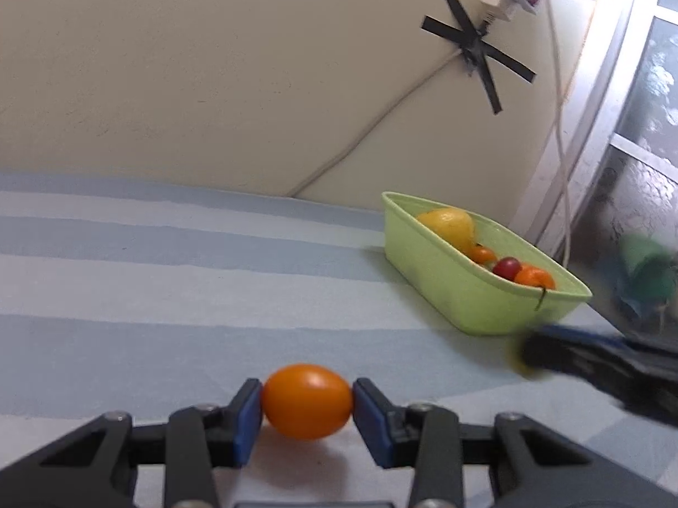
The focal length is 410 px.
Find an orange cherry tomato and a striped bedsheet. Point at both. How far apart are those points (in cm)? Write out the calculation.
Orange cherry tomato: at (305, 401), depth: about 14.2 cm
Striped bedsheet: at (25, 305), depth: about 17.9 cm
Difference across the image: about 15.2 cm
Depth difference = 17.9 - 14.2 = 3.7 cm
Distance = sqrt(difference across the image^2 + depth difference^2) = sqrt(15.2^2 + 3.7^2) = 15.6 cm
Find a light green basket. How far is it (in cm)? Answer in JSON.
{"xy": [477, 300], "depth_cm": 27.7}
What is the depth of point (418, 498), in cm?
6.4
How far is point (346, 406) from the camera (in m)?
0.146
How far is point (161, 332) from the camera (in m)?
0.201
